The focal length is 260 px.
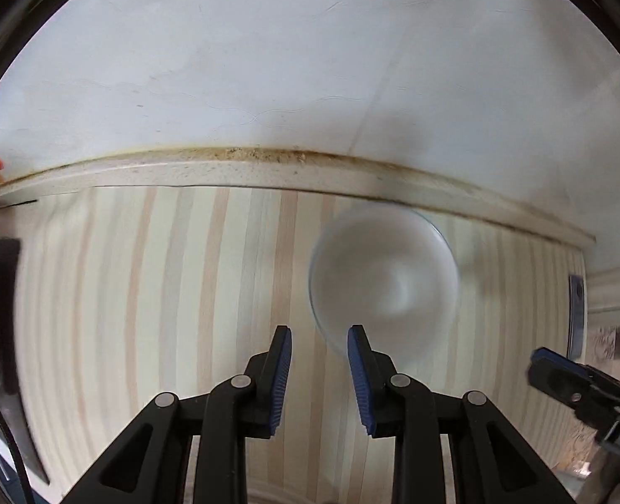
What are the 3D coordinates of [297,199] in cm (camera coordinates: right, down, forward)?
(-1.1, -4.7, 22.7)

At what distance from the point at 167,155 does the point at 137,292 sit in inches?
4.95

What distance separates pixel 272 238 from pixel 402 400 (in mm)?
175

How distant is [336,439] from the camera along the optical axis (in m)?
0.184

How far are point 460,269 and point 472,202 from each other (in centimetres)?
7.5

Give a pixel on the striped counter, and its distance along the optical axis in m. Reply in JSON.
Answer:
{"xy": [170, 315], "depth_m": 0.190}

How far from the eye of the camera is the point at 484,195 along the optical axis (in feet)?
0.755

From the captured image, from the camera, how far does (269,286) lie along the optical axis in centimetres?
20.7

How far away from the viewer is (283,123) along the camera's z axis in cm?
18.0

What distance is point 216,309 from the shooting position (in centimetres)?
19.7

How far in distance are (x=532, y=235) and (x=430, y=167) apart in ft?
0.726

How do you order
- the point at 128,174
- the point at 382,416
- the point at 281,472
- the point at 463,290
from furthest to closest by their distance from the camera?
the point at 463,290, the point at 128,174, the point at 281,472, the point at 382,416

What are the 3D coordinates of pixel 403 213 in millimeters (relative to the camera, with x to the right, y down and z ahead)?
(69, -29, 179)

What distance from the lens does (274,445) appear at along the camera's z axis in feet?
0.578

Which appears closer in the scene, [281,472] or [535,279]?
[281,472]

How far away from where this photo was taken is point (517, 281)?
248 mm

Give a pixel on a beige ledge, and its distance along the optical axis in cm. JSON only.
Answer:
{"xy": [232, 169], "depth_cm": 21.2}

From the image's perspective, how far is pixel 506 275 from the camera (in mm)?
246

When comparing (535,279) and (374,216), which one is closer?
(374,216)
